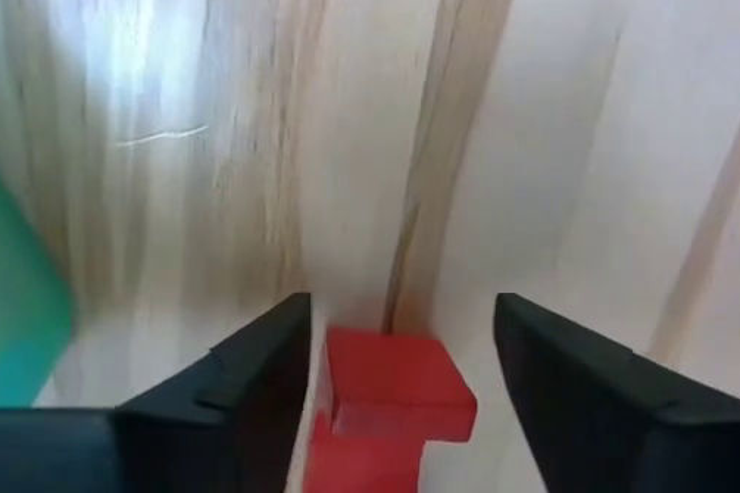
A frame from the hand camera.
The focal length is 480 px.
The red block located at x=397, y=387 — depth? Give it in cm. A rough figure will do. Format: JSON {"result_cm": 10}
